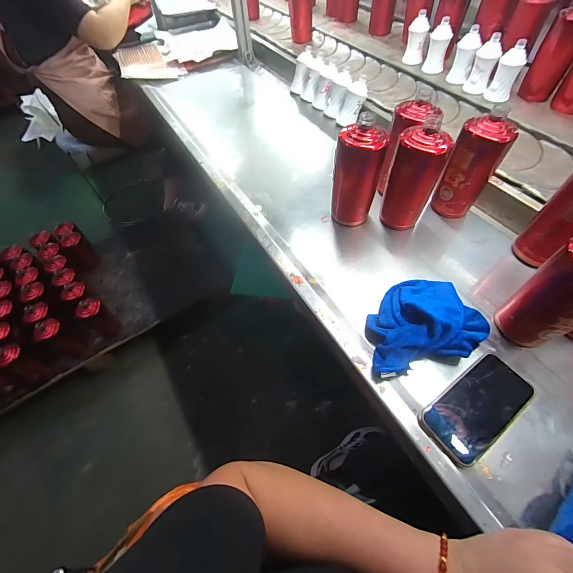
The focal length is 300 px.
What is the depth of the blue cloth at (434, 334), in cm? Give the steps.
Opposite edges: (367, 339), (481, 313)
Real size across the view ≈ 18.1 cm
Apparent size = √((481 - 367)² + (339 - 313)²) = 117 px
Distance = focal length · real size / apparent size = 300 · 18.1 / 117 = 46.4 cm
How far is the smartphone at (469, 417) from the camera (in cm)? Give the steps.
Opposite edges: (514, 370), (439, 446)
Real size across the view ≈ 14.6 cm
Apparent size = √((514 - 439)² + (446 - 370)²) = 107 px
Distance = focal length · real size / apparent size = 300 · 14.6 / 107 = 40.9 cm
